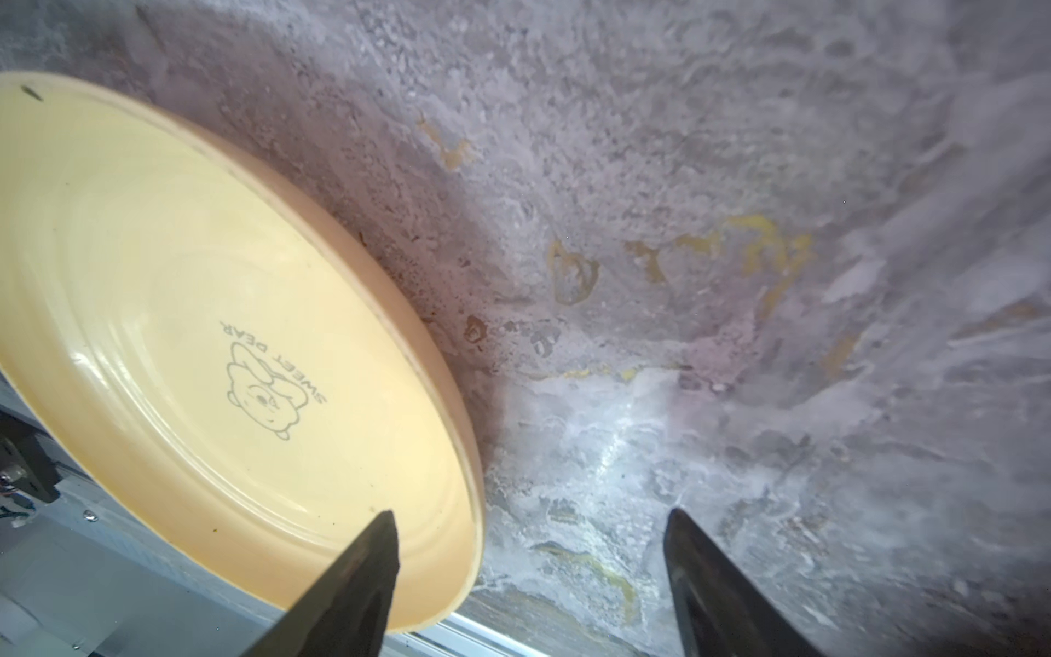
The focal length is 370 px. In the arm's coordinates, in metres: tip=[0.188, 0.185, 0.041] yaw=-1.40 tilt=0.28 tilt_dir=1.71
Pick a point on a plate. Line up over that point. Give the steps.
Plate: at (228, 340)
Spot straight below the gripper: (551, 440)
Offset right in the image ~ -0.123 m
Offset up in the image ~ 0.019 m
Image right, in the arm's axes = (cos(yaw), sin(yaw)) = (cos(-1.40), sin(-1.40)) = (0.170, -0.985)
Image up, in the arm's axes = (-sin(yaw), cos(yaw)) = (0.985, 0.170)
Move = offset right * image right + offset up * image up = -0.123 * (0.170, -0.985) + 0.019 * (0.985, 0.170) = (-0.002, 0.124) m
New position = tip + move = (0.188, 0.185) + (-0.002, 0.124) = (0.186, 0.309) m
Length of the move = sqrt((-0.002)**2 + 0.124**2) = 0.124 m
Lined up to begin with (within 0.02 m)? 0.124 >= 0.02, so no
